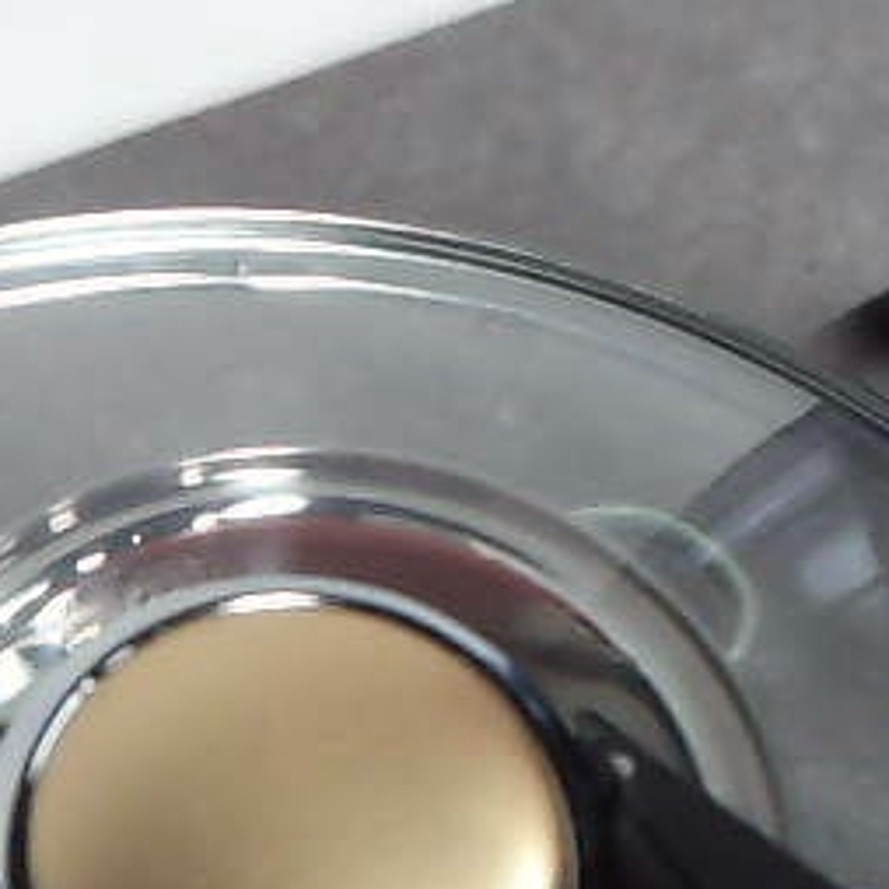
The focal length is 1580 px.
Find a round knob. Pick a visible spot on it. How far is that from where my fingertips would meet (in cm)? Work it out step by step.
Where the fingertips would meet: pixel (287, 770), depth ≈ 13.3 cm
Round knob: pixel (299, 859), depth ≈ 10.4 cm
Forward = object depth - fingertip depth = 10.4 - 13.3 = -2.9 cm
Right of the fingertips ≈ 0.1 cm
Down from the fingertips ≈ 0.0 cm
Distance = √(forward² + right² + down²) = √((-2.9)² + 0.1² + 0.0²) = 2.9 cm
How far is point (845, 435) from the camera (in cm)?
21.4
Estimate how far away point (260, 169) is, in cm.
85.2
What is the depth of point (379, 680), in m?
0.11
